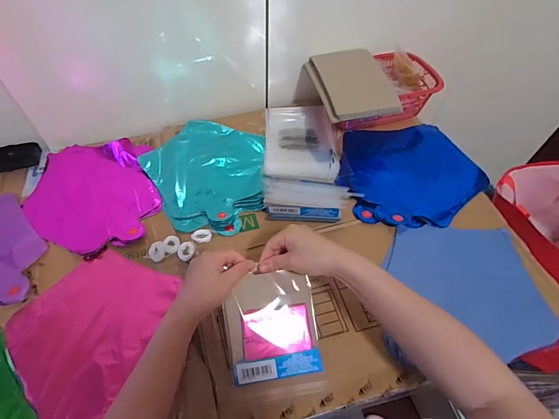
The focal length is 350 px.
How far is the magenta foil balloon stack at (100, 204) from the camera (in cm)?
61.5
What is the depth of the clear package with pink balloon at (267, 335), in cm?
46.8
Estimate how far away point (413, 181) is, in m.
0.626
